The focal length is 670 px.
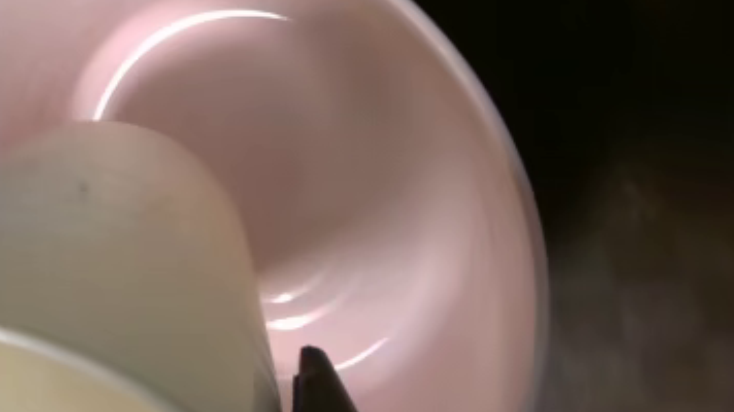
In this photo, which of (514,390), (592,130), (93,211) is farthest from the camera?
(592,130)

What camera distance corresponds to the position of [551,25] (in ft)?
0.42

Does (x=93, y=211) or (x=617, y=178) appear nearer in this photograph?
(x=93, y=211)

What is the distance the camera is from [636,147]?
13.2 centimetres

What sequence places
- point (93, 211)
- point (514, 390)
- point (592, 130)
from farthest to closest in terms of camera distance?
1. point (592, 130)
2. point (514, 390)
3. point (93, 211)

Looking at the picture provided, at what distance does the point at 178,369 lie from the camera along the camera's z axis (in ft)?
0.22

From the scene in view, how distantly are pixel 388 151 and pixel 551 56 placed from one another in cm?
3.5

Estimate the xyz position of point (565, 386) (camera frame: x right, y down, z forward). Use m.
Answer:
(0.040, 0.037, 0.148)

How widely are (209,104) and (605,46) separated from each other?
0.08 m

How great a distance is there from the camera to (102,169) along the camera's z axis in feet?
0.33

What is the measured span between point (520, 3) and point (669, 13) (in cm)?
2.5

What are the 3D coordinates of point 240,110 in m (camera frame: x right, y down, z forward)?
(-0.027, -0.020, 0.138)

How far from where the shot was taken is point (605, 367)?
0.477 feet

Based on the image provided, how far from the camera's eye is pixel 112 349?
6.4 centimetres

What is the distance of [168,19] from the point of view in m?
0.13

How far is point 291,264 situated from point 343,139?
0.100 ft

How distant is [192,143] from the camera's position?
0.14m

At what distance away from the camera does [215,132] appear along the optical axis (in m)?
0.14

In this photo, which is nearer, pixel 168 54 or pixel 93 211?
pixel 93 211

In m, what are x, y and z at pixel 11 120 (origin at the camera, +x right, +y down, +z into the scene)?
(-0.071, -0.017, 0.123)

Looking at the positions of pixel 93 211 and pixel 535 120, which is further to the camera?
pixel 535 120

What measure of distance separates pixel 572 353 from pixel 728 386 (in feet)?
0.09
